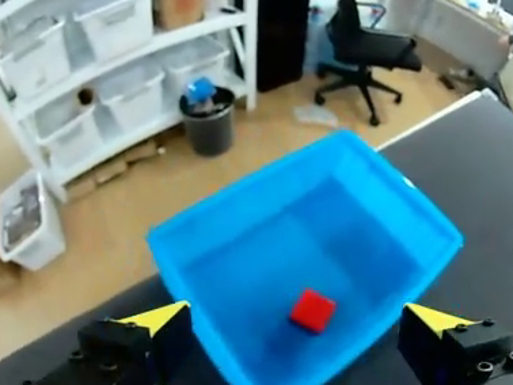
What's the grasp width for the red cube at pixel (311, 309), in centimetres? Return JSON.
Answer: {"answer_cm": 3.3}
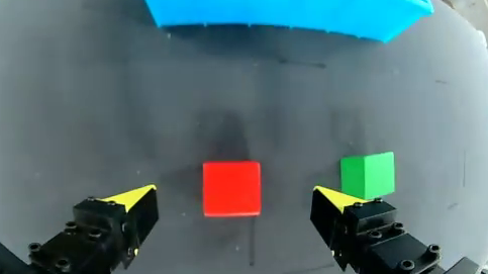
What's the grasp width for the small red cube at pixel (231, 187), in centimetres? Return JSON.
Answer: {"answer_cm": 3.1}
